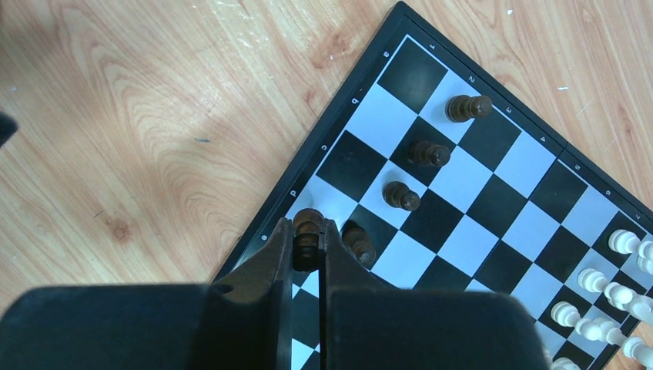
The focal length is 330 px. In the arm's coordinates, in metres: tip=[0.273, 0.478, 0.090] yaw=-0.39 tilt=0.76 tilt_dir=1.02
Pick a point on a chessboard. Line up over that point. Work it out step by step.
Chessboard: pixel (510, 223)
Spot straight below the gripper: (301, 206)
Offset right in the image: about 0.138 m
Offset up in the image: about -0.015 m
Image right, in the arm's axes = (cos(yaw), sin(yaw)) = (cos(-0.39), sin(-0.39)) = (0.925, -0.380)
Image up, in the arm's axes = (-sin(yaw), cos(yaw)) = (0.380, 0.925)
Move = offset right * image right + offset up * image up = 0.138 * (0.925, -0.380) + (-0.015) * (0.380, 0.925) = (0.122, -0.066) m
Goal = tip + move = (0.273, 0.478) + (0.122, -0.066) = (0.395, 0.412) m
Length of the move = sqrt(0.122^2 + (-0.066)^2) = 0.139 m
Lined up already (within 0.02 m)? 0.139 >= 0.02, so no
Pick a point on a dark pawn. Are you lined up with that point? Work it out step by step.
Dark pawn: pixel (466, 107)
Spot straight below the gripper: (301, 206)
Offset right in the image: about 0.088 m
Offset up in the image: about 0.058 m
Image right, in the arm's axes = (cos(yaw), sin(yaw)) = (cos(-0.39), sin(-0.39)) = (0.925, -0.380)
Image up, in the arm's axes = (-sin(yaw), cos(yaw)) = (0.380, 0.925)
Move = offset right * image right + offset up * image up = 0.088 * (0.925, -0.380) + 0.058 * (0.380, 0.925) = (0.103, 0.020) m
Goal = tip + move = (0.273, 0.478) + (0.103, 0.020) = (0.376, 0.498) m
Length of the move = sqrt(0.103^2 + 0.020^2) = 0.105 m
Lined up (within 0.02 m)? 0.105 >= 0.02, so no
